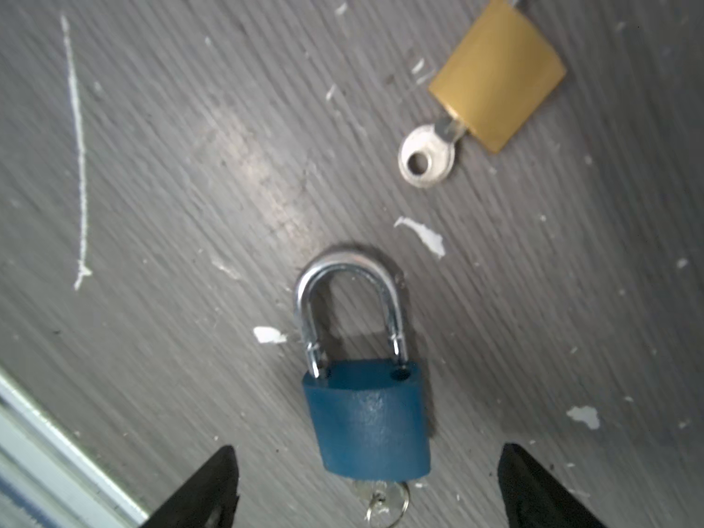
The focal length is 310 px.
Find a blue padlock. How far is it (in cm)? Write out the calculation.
Position in the image: (364, 396)
Edge pixels: (329, 252), (386, 480)
Apparent size = √((386 − 329)² + (480 − 252)²) = 235 px
True size ≈ 6.9 cm
Depth = focal length × true size ÷ apparent size = 310 × 6.9 ÷ 235 = 9.1 cm
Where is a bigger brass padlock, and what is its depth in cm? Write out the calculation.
Position in the image: (501, 72)
Edge pixels: (436, 75), (514, 133)
Apparent size = √((514 − 436)² + (133 − 75)²) = 97 px
True size ≈ 2.0 cm
Depth = focal length × true size ÷ apparent size = 310 × 2.0 ÷ 97 = 6.4 cm
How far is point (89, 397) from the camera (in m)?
0.132
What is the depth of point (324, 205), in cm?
8.9
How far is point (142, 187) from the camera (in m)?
0.096
